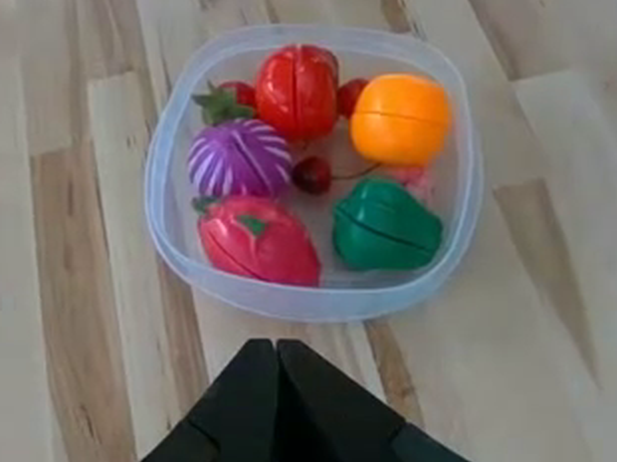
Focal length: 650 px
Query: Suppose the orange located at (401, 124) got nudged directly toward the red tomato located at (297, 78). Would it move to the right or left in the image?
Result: Left
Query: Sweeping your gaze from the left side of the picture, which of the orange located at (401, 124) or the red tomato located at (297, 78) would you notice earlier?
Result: The red tomato
